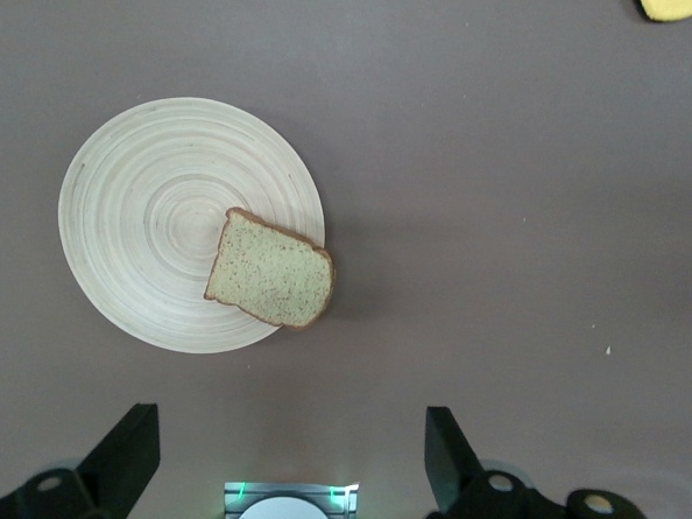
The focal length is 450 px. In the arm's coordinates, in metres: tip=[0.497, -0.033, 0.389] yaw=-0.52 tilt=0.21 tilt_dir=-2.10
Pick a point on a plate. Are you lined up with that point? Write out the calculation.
Plate: pixel (152, 186)
Where the gripper would land: (313, 207)
Gap right in the image ≈ -0.186 m
Gap up in the image ≈ 0.024 m
Image right, in the arm's axes = (cos(yaw), sin(yaw)) = (cos(-0.52), sin(-0.52)) = (0.868, -0.497)
Image up, in the arm's axes = (-sin(yaw), cos(yaw)) = (0.497, 0.868)
Move = gap right × image right + gap up × image up = -0.186 × (0.868, -0.497) + 0.024 × (0.497, 0.868) = (-0.150, 0.113) m
Target = tip + move = (0.497, -0.033) + (-0.150, 0.113) = (0.347, 0.080) m
Length of the move = √((-0.150)² + 0.113²) = 0.188 m
Lined up (within 0.02 m)? 0.188 ≥ 0.02, so no
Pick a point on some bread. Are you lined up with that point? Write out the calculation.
Bread: pixel (270, 273)
Where the gripper would land: (313, 207)
Gap right in the image ≈ -0.050 m
Gap up in the image ≈ -0.074 m
Image right, in the arm's axes = (cos(yaw), sin(yaw)) = (cos(-0.52), sin(-0.52)) = (0.868, -0.497)
Image up, in the arm's axes = (-sin(yaw), cos(yaw)) = (0.497, 0.868)
Move = gap right × image right + gap up × image up = -0.050 × (0.868, -0.497) + (-0.074) × (0.497, 0.868) = (-0.080, -0.039) m
Target = tip + move = (0.497, -0.033) + (-0.080, -0.039) = (0.417, -0.072) m
Length of the move = √((-0.080)² + (-0.039)²) = 0.089 m
Lined up (within 0.02 m)? 0.089 ≥ 0.02, so no
